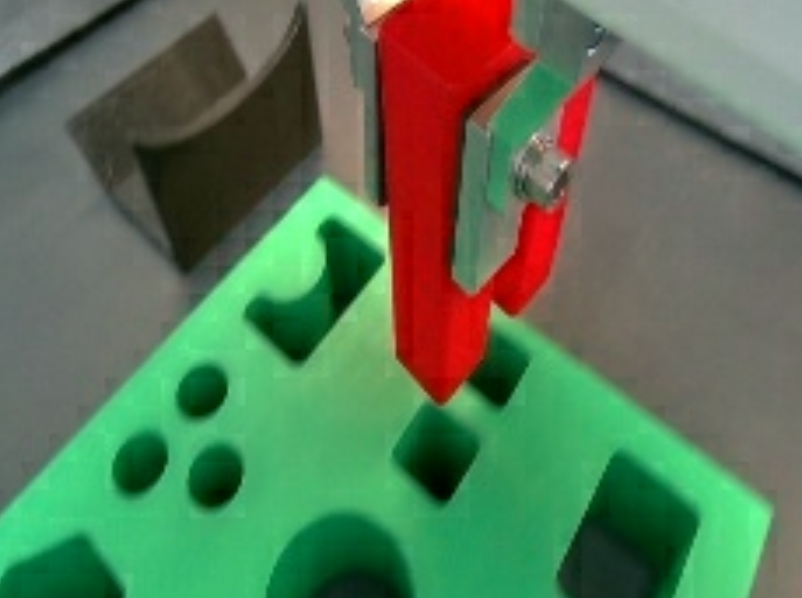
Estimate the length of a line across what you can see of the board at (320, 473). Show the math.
True span ~ 26.5 cm
Edges: (40, 473), (723, 473)
Span in pixels = 723 - 40 = 683 px
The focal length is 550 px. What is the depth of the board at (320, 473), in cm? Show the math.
Distance from the camera = focal length * true span / span in pixels = 550 * 26.5 / 683 = 21.3 cm
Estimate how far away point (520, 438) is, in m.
0.217
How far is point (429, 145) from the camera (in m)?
0.127
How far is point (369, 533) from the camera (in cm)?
21.1
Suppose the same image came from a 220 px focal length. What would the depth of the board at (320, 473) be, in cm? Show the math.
Distance from the camera = focal length * true span / span in pixels = 220 * 26.5 / 683 = 8.5 cm
